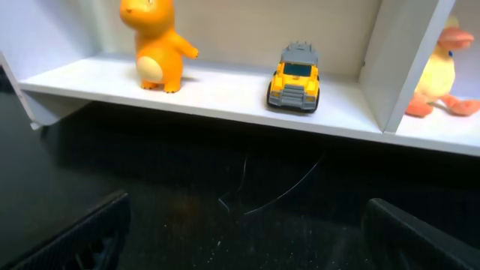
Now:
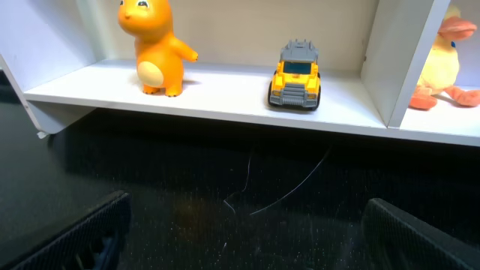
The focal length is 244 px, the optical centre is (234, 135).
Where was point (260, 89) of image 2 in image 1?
[259, 89]
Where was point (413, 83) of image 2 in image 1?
[411, 90]
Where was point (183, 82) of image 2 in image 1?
[182, 79]
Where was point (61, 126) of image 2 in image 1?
[56, 118]
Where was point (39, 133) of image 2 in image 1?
[32, 124]
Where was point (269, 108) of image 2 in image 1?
[268, 108]
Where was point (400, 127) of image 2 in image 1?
[396, 133]
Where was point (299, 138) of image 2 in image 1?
[296, 140]
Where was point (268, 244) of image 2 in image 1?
[262, 244]
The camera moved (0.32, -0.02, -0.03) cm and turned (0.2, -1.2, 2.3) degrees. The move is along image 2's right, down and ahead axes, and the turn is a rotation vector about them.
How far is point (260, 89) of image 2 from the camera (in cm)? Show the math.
Same point in image 1: (259, 89)
Lens distortion: small
Corrected for the turn = (259, 89) rotated by (-0.2, 1.2, -2.3) degrees = (262, 89)
Shift in x = 262 - 260 = 2 px, too small to triangulate
Depth by eye ~ 36.7 cm
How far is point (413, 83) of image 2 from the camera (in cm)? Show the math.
Same point in image 1: (411, 90)
Lens distortion: small
Corrected for the turn = (411, 90) rotated by (-0.2, 1.2, -2.3) degrees = (417, 83)
Shift in x = 417 - 413 = 4 px, too small to triangulate
Depth by eye ~ 24.1 cm
